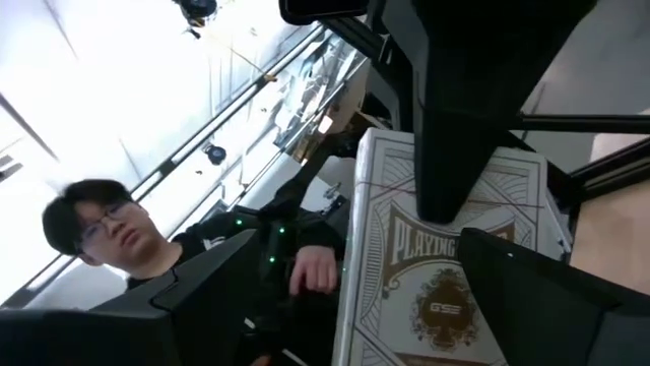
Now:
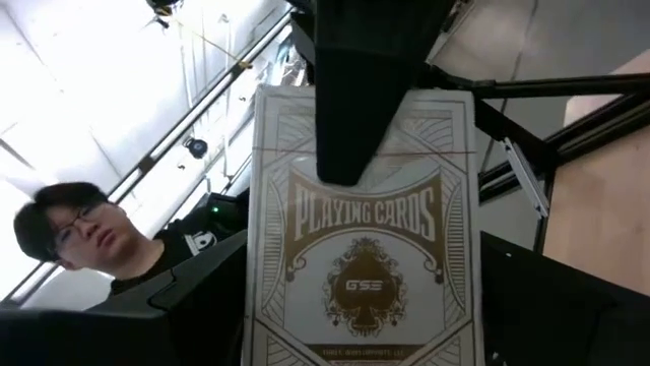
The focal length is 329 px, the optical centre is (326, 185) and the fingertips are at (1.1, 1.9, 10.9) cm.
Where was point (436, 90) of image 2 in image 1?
[516, 150]
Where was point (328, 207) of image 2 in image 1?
[420, 240]
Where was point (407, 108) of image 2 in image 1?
[492, 163]
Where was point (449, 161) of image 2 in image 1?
[522, 212]
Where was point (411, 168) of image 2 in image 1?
[491, 214]
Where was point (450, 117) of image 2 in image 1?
[527, 175]
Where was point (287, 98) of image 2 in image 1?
[391, 141]
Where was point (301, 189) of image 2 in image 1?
[399, 222]
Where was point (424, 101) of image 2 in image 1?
[506, 158]
